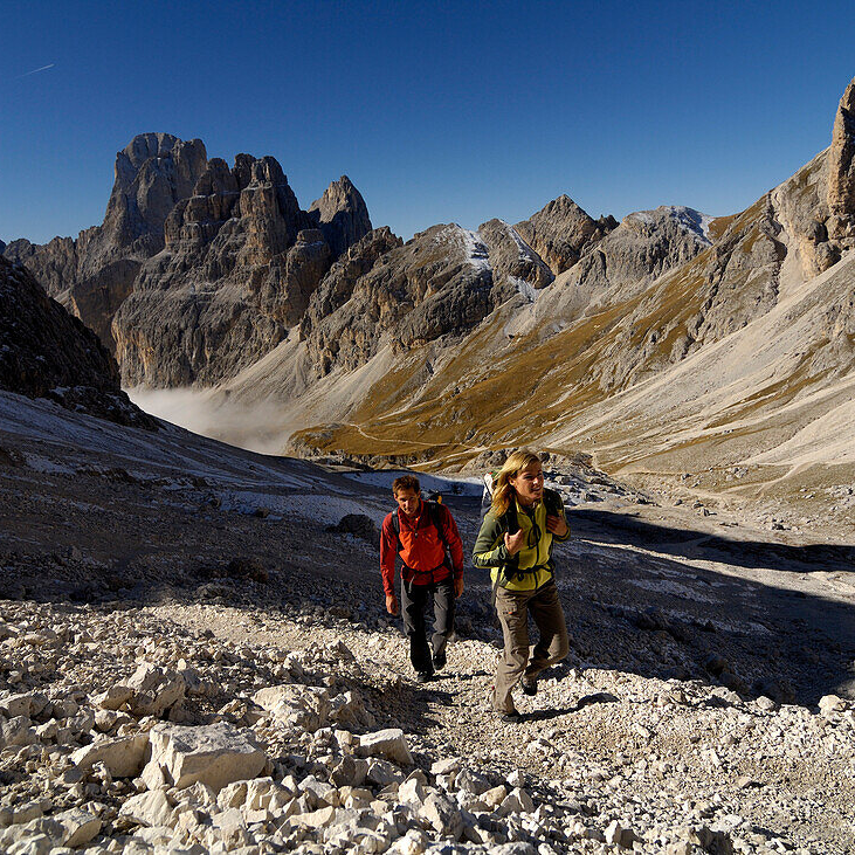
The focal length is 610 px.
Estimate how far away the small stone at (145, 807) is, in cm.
362.5
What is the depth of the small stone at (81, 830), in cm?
328.1
